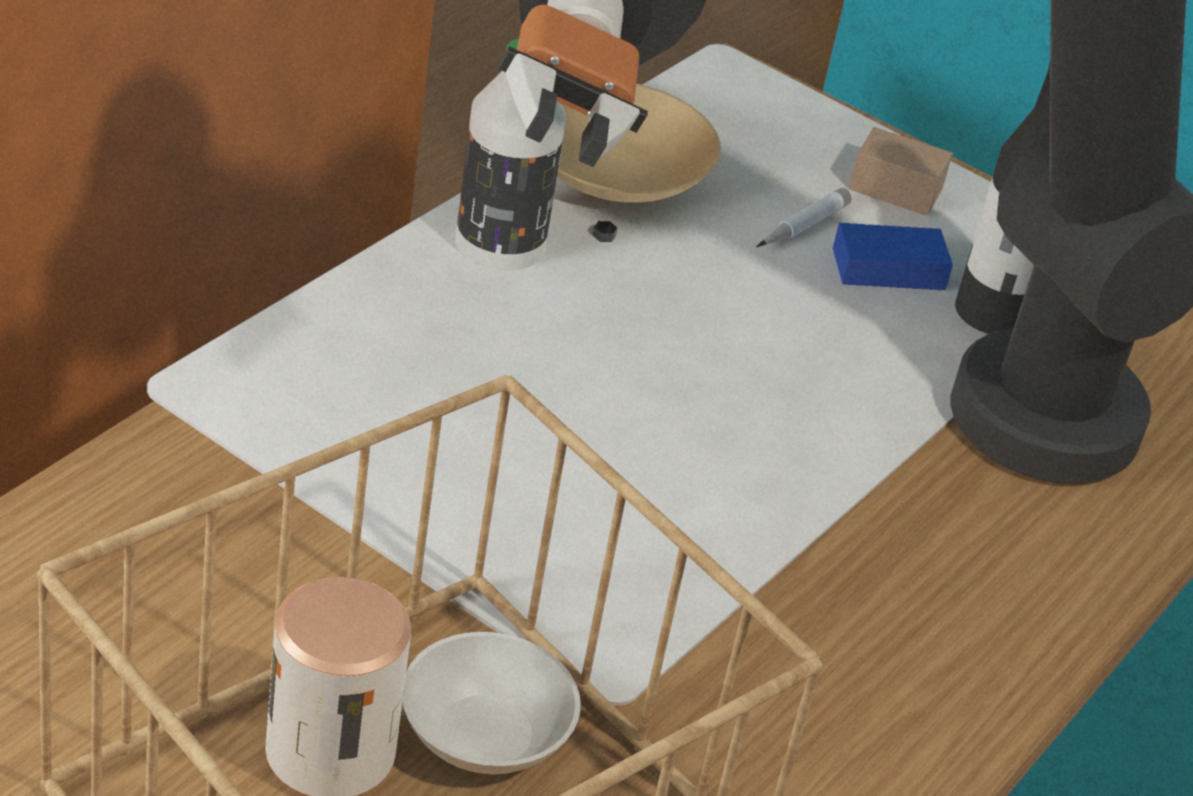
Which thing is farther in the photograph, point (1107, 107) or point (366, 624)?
point (1107, 107)

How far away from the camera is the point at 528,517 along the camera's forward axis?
1.537 metres

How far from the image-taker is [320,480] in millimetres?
1536

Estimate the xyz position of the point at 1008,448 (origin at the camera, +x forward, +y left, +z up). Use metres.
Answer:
(1.630, -0.284, -0.035)

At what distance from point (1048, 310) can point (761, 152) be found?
0.381m

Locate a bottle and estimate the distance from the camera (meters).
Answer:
[506,182], 1.686 meters

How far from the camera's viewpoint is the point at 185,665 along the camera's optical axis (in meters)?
1.401

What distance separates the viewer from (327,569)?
1.480 m

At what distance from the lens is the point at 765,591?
1.520 m

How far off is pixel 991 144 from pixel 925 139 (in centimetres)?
7.1

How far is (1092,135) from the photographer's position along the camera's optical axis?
4.825 ft

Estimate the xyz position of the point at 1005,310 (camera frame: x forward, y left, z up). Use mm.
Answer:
(1745, -301, 64)

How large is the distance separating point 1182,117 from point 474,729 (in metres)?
1.002

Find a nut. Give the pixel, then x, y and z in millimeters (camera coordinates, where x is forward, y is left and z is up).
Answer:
(605, 231), at (1777, -7, 125)

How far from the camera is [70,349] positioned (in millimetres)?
2033

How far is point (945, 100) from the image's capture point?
2.215m

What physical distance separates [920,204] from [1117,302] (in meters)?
0.349

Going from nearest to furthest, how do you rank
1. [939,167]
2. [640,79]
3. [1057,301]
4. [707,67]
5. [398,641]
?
[398,641]
[1057,301]
[939,167]
[707,67]
[640,79]

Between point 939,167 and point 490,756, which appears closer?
point 490,756
